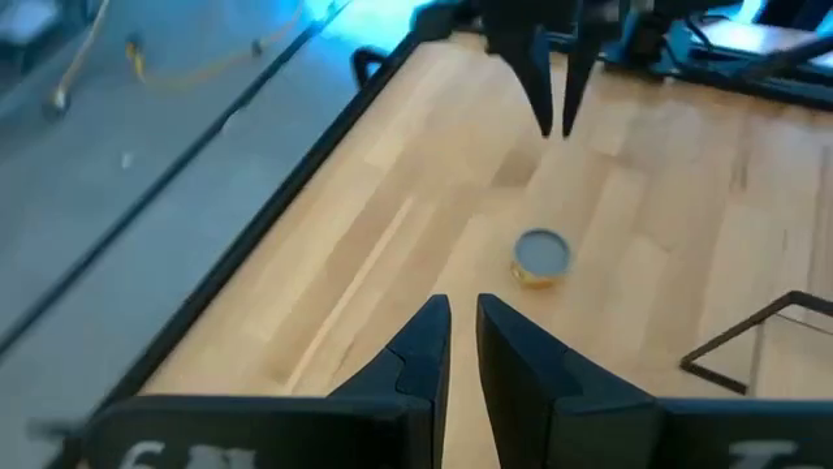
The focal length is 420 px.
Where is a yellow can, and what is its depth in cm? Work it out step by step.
Position in the image: (542, 248)
Edge pixels: (536, 289), (546, 230)
Size in pixels = √((546 − 536)² + (289 − 230)²) = 60 px
True size ≈ 7.3 cm
Distance = focal length × true size / size in pixels = 420 × 7.3 / 60 = 51.1 cm
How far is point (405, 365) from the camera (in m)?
0.067
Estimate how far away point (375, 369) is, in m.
0.066
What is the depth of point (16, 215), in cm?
179.8
